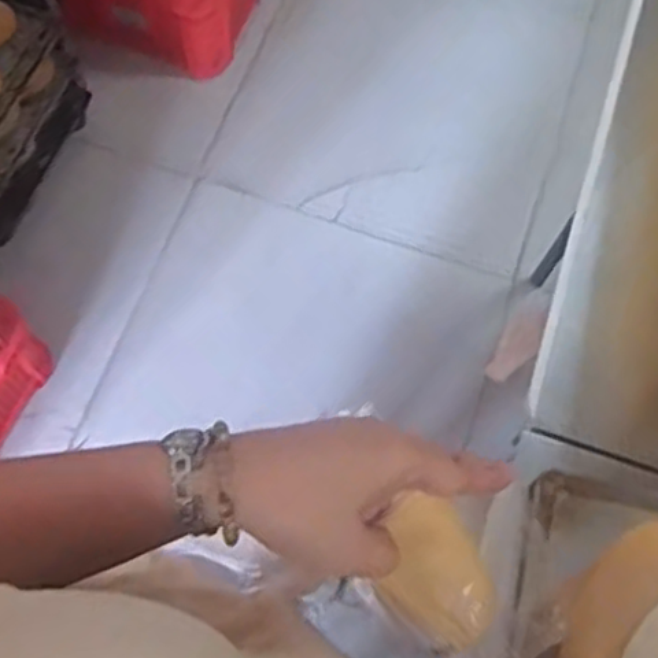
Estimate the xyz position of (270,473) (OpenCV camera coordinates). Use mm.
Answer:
(-26, 63, 387)

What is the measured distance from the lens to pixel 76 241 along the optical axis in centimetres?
150.3

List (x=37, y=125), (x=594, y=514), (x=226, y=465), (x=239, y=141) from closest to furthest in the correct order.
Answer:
1. (x=226, y=465)
2. (x=594, y=514)
3. (x=37, y=125)
4. (x=239, y=141)

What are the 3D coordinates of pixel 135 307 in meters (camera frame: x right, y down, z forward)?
(-0.322, -0.036, 1.450)

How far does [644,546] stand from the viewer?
580 millimetres

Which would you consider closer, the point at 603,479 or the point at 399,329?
the point at 603,479

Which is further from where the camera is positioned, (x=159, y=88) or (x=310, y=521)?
(x=159, y=88)

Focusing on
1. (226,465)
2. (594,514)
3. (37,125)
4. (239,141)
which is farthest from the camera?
(239,141)

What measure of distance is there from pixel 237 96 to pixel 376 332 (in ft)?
1.72

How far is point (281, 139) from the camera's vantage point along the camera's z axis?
5.093 ft

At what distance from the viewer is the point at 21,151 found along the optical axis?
1377 millimetres

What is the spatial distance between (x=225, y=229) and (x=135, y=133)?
266 mm

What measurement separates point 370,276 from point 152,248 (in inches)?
14.83

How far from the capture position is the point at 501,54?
1.76 meters

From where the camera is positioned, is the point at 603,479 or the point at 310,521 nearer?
the point at 310,521

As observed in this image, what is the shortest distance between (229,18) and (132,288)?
503 millimetres

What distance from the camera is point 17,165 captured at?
4.524ft

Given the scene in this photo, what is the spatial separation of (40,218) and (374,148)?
60.0cm

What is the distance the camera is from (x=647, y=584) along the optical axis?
0.57 meters

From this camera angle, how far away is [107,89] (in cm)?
156.7

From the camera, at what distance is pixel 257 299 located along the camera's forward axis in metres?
1.48

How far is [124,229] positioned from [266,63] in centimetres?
41.8

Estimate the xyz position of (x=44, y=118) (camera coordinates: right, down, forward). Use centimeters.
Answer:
(-46.4, -34.3, 140.1)
